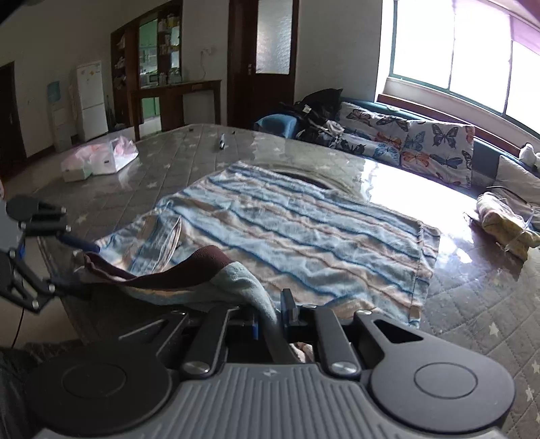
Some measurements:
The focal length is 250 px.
(1) Tell me how far it is between the grey quilted table @ (x=479, y=304) and the surface at (x=108, y=113). [m] Digits only.
Solution: 5.79
(2) What is the distance between the camera and the blue-striped towelling garment @ (x=304, y=230) (m)? Digits only.
Solution: 0.35
(3) Depth check: which is nearer the camera, the surface at (x=108, y=170) or the grey quilted table @ (x=479, y=304)?
Solution: grey quilted table @ (x=479, y=304)
(4) Estimate the distance that separates the surface at (x=466, y=163) and the blue-striped towelling garment @ (x=304, y=230). [m] Digits only.
Solution: 1.85
(5) What distance separates the surface at (x=192, y=58) from the camera (m)? Digits only.
Solution: 2.59
(6) What depth does the camera see the surface at (x=112, y=96) at (m)? Digits only.
Solution: 3.99
(7) The surface at (x=380, y=146) or the surface at (x=108, y=113): which one is nearer the camera?
Solution: surface at (x=380, y=146)
